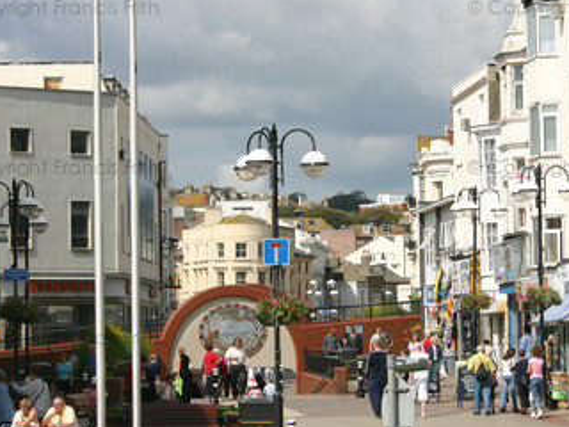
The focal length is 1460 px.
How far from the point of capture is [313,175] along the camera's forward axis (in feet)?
80.8

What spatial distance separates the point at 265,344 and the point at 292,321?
2808 centimetres

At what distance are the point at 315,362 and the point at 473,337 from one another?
20.2 meters

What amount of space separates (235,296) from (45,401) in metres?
26.6

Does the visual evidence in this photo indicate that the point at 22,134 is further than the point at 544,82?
Yes

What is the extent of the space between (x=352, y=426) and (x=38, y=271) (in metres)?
36.3

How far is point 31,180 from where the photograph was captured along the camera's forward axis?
65.9 m

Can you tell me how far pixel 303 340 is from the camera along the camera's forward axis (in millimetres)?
53965

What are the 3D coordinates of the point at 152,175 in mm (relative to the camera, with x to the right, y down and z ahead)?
(-7146, -2070, 79013)

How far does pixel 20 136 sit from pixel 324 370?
23.4m

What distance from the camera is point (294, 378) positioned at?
186ft

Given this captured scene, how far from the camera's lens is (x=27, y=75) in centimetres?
7579

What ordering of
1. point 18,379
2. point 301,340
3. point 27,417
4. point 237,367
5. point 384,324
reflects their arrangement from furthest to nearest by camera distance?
point 384,324
point 301,340
point 237,367
point 18,379
point 27,417

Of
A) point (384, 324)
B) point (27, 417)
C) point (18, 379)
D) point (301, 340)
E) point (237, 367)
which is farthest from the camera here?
point (384, 324)

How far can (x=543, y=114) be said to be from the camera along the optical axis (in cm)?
4923

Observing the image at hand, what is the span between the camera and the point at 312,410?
38.1 meters

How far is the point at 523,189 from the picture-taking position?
35.6 m

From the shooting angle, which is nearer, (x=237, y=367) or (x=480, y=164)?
(x=237, y=367)

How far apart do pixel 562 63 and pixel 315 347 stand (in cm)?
1612

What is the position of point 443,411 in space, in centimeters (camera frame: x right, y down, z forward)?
(397, 494, 3638)

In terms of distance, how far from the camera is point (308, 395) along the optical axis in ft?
154

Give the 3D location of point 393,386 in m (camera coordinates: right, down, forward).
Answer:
(1.15, 1.83, 15.38)

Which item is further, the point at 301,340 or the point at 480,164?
the point at 480,164
